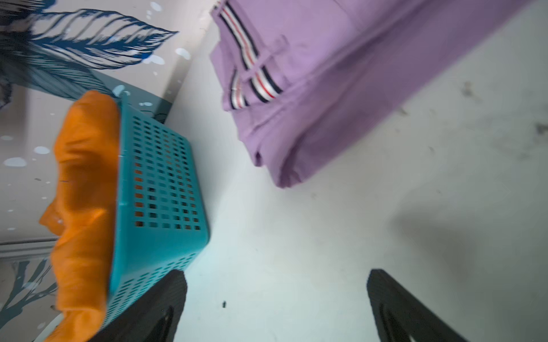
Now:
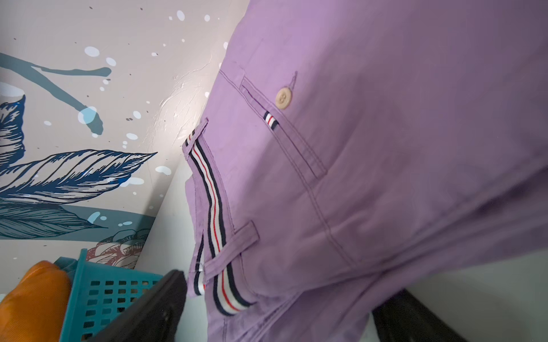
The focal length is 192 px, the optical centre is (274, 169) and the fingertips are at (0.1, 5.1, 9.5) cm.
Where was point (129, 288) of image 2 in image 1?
[162, 133]
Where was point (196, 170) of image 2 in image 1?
[226, 30]
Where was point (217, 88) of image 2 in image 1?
out of view
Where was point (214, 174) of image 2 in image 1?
[245, 24]
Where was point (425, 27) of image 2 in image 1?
out of view
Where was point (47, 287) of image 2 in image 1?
[104, 103]
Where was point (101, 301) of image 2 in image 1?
[143, 131]
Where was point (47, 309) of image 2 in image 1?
[108, 119]
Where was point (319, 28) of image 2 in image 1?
out of view
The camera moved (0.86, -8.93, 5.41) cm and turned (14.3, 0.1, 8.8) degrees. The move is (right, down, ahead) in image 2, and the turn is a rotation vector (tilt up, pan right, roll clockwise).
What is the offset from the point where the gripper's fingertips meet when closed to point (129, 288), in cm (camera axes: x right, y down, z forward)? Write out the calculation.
Match in image 1: (162, 133)
Lens distortion: small, but non-square pixels can throw off triangulation
Estimated depth ≈ 23.3 cm
Right of the camera ≈ -17.6 cm
Down from the camera ≈ 13.5 cm
Offset = (right, down, depth) - fingertips = (-17.6, 13.5, 23.3) - (0.1, 5.1, 9.5) = (-17.7, 8.4, 13.8) cm
Between the fingers? no
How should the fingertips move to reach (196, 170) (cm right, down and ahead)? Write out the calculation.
Match in image 1: (226, 30)
Lens distortion: small, but non-square pixels can throw off triangulation
Estimated depth ≈ 23.4 cm
Right of the camera = (x - centre x) · depth / focal length = (196 - 274) · 23.4 / 192 = -9.5 cm
Down from the camera = (y - centre y) · depth / focal length = (170 - 169) · 23.4 / 192 = 0.1 cm
Offset = (right, down, depth) - fingertips = (-9.5, 0.1, 23.4) - (0.1, 5.1, 9.5) = (-9.6, -5.0, 13.9) cm
Between the fingers? no
